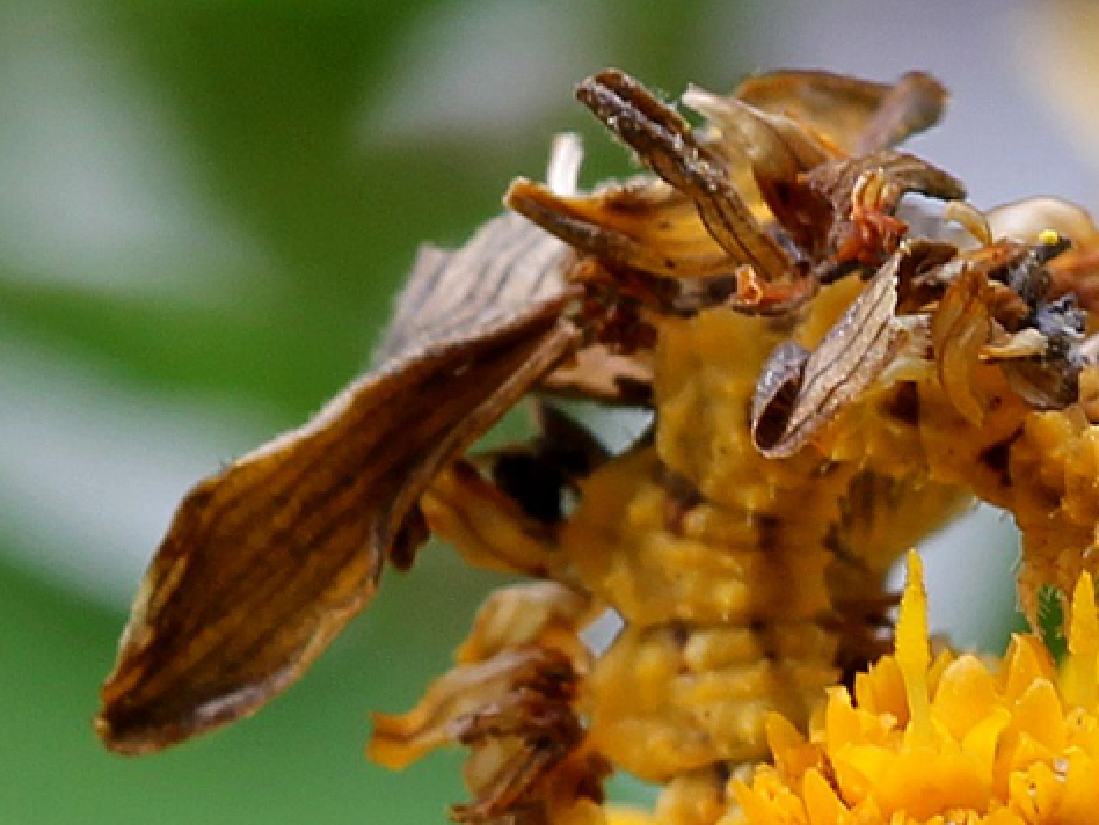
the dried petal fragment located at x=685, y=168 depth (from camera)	69 mm
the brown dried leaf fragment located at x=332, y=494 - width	3 mm
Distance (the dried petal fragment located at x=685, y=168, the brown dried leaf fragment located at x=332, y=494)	9 mm
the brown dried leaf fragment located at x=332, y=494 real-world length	12 mm
